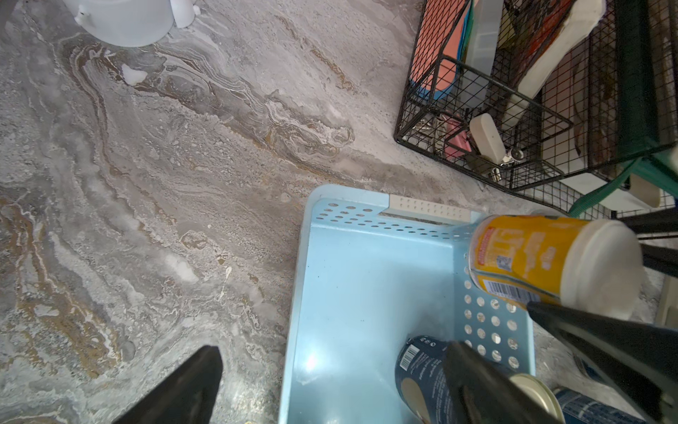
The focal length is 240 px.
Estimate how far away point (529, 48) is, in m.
0.273
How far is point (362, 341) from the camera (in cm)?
24.5
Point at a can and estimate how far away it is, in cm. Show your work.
Pixel: (570, 262)
Endpoints: (553, 303), (562, 217)
Apparent span = √((562 − 553)² + (303 − 217)²) = 86 px
Real span ≈ 5.0 cm
Depth = focal length × real span ÷ apparent span = 240 × 5.0 ÷ 86 = 14.0 cm
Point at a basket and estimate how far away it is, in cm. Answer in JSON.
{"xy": [385, 287], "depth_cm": 26.1}
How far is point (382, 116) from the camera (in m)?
0.294
